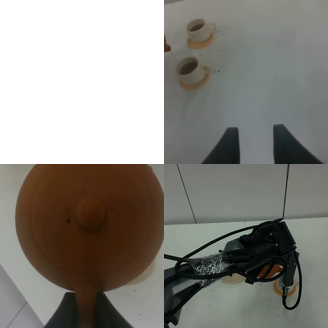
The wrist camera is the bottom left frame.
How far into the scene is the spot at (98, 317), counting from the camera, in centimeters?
about 10.1 centimeters
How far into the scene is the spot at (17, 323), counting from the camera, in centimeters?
about 48.2 centimeters
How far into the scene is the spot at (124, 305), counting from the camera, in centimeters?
about 34.2 centimeters
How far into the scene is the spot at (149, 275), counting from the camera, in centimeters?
about 28.1 centimeters
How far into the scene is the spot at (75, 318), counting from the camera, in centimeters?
about 10.3 centimeters
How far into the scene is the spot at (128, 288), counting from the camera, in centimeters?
about 31.3 centimeters
